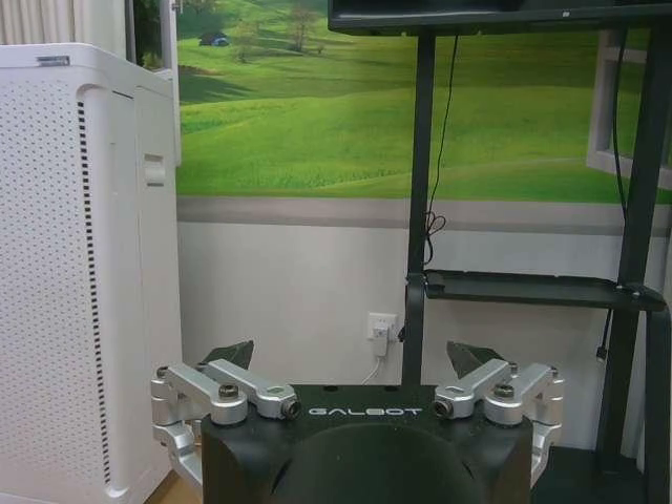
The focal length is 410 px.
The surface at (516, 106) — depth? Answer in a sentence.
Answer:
From the look of it, the surface at (516, 106) is 107.8 cm from the camera.
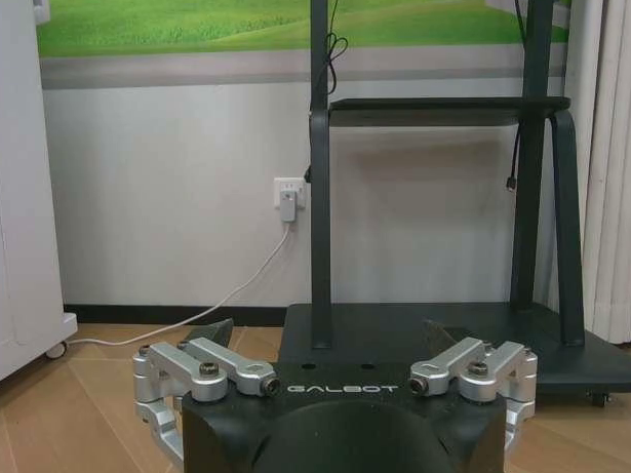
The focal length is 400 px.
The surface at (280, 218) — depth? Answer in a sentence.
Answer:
From the look of it, the surface at (280, 218) is 114.5 cm from the camera.
